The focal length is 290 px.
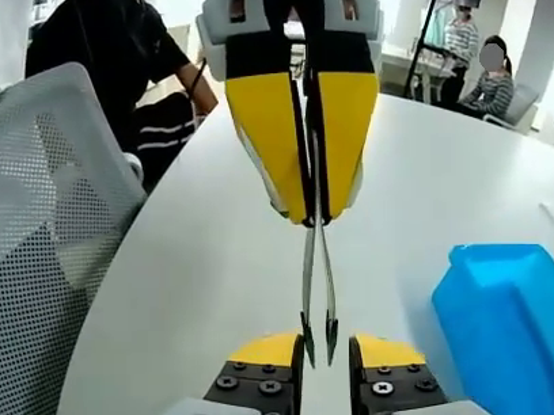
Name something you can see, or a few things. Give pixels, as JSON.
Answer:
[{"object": "metal tweezers", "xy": [308, 274]}]

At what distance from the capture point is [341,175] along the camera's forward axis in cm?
8.0

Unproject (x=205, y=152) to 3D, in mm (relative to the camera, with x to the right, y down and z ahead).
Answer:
(-92, -69, 354)

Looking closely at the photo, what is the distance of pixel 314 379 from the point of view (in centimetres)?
15.1

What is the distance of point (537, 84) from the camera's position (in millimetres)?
2545

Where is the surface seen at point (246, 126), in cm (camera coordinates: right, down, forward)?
(-0.9, -2.3, 8.1)

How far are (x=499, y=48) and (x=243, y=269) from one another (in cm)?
224.8

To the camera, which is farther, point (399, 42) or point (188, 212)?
point (399, 42)

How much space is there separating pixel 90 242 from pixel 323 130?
0.238 meters

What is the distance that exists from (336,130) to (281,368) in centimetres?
7.5

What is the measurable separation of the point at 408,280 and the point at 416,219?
0.091m

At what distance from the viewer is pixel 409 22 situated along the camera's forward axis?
3.120 metres

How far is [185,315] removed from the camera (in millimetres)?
181

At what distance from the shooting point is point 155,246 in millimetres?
227

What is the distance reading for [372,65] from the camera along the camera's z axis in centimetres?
8.5

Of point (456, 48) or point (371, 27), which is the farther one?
point (456, 48)

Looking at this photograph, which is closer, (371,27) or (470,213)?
(371,27)

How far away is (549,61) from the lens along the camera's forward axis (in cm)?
226.6
